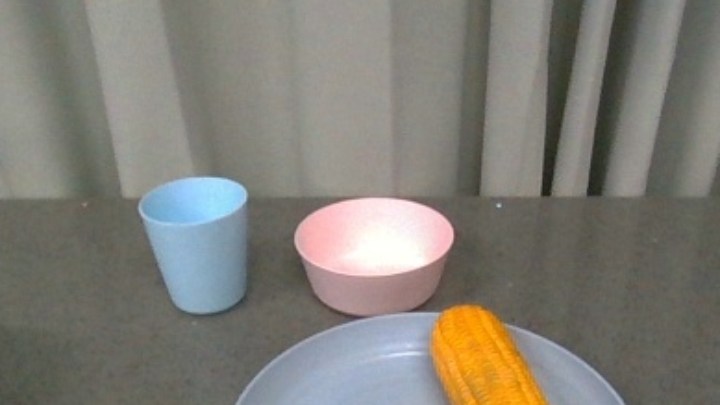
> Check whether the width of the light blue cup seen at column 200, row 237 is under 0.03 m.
nope
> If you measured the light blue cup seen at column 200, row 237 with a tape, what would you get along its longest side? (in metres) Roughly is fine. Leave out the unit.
0.10
